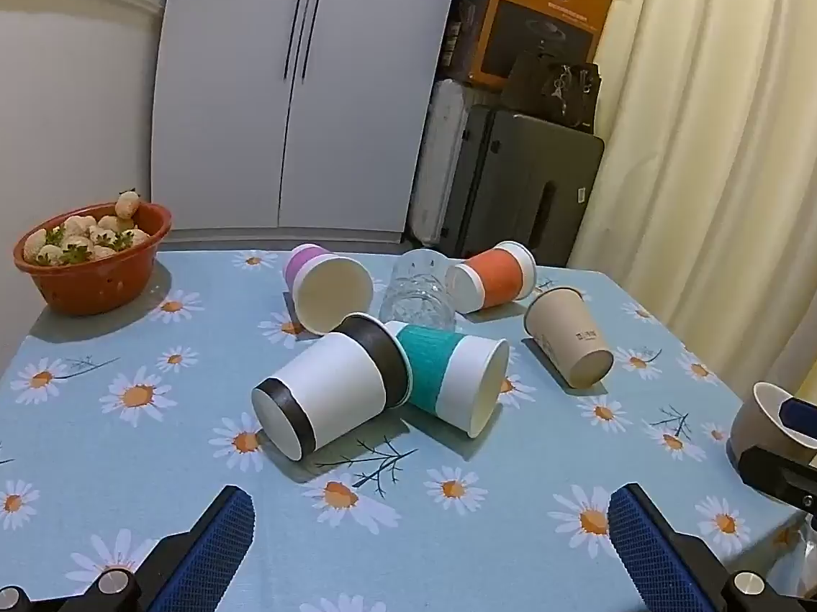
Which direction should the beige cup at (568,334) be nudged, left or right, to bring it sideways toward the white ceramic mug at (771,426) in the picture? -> right
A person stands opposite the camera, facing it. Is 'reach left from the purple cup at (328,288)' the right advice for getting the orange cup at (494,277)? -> yes
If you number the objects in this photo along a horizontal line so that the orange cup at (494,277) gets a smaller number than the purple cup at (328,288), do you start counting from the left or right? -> right
